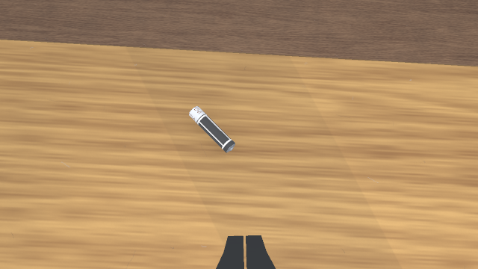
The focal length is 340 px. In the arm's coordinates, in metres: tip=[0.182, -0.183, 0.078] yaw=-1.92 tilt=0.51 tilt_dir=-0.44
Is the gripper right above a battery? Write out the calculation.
Battery: at (212, 129)
Going straight down, the gripper lands at: (236, 247)
Offset right in the image ≈ -0.017 m
Offset up in the image ≈ 0.088 m
Image right, in the arm's axes = (cos(yaw), sin(yaw)) = (cos(-1.92), sin(-1.92)) = (-0.342, -0.940)
Image up, in the arm's axes = (-sin(yaw), cos(yaw)) = (0.940, -0.342)
Move = offset right × image right + offset up × image up = -0.017 × (-0.342, -0.940) + 0.088 × (0.940, -0.342) = (0.089, -0.014) m
Target = tip + move = (0.182, -0.183) + (0.089, -0.014) = (0.271, -0.197) m
Distance to move = √(0.089² + (-0.014)²) = 0.090 m
Lined up (within 0.02 m)? 0.090 ≥ 0.02, so no
